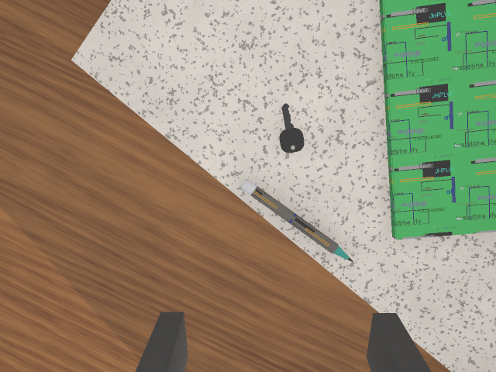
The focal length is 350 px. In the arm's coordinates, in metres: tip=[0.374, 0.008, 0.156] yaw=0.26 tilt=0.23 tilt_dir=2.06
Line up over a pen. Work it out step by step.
Pen: pixel (293, 218)
Spot straight below the gripper: (276, 213)
Offset right in the picture ≈ 0.016 m
Offset up in the picture ≈ -0.004 m
Picture right, in the arm's axes = (cos(yaw), sin(yaw)) = (cos(0.26), sin(0.26)) = (0.966, 0.257)
Picture up, in the arm's axes = (-sin(yaw), cos(yaw)) = (-0.257, 0.966)
Move = offset right × picture right + offset up × picture up = 0.016 × (0.966, 0.257) + (-0.004) × (-0.257, 0.966) = (0.016, 0.000) m
Target = tip + move = (0.374, 0.008) + (0.016, 0.000) = (0.390, 0.008) m
Distance to move = √(0.016² + 0.000²) = 0.016 m
Already lined up (within 0.02 m)? 0.016 < 0.02, so yes
